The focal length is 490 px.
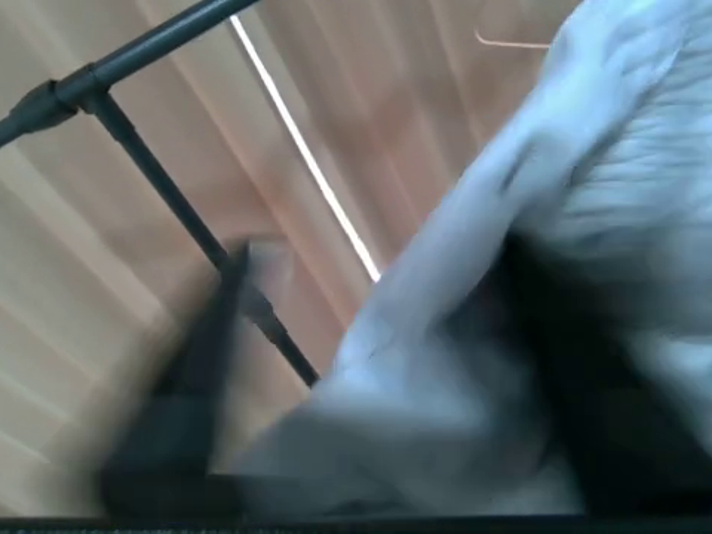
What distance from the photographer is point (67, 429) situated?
1129 millimetres

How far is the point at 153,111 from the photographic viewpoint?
727mm

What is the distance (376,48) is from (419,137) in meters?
0.154

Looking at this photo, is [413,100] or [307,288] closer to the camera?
[413,100]

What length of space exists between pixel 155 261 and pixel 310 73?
1.455 ft

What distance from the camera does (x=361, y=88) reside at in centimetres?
73.0

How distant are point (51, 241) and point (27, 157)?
17.4cm

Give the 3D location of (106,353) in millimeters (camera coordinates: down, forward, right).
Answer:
(182, 1000, -525)

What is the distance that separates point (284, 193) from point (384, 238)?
0.197 metres

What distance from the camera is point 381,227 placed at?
2.852ft

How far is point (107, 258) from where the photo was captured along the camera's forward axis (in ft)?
2.823

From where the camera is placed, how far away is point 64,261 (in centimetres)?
87.2

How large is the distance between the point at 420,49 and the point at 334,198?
0.262 m

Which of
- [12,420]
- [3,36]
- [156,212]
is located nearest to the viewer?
[3,36]

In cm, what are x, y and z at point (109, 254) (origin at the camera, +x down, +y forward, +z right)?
(-2.3, 85.0, -44.1)

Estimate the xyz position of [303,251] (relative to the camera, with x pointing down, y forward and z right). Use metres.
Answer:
(-0.030, 0.932, -0.104)

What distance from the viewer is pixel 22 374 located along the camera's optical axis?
1.007 meters

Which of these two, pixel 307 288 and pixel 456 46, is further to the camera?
pixel 307 288

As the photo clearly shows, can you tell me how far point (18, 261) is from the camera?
33.48 inches

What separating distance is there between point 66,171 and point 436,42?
602 millimetres

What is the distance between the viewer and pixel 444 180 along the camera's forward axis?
0.850 m

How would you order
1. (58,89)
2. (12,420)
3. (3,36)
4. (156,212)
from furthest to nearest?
1. (12,420)
2. (156,212)
3. (3,36)
4. (58,89)

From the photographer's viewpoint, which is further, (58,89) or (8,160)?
(8,160)
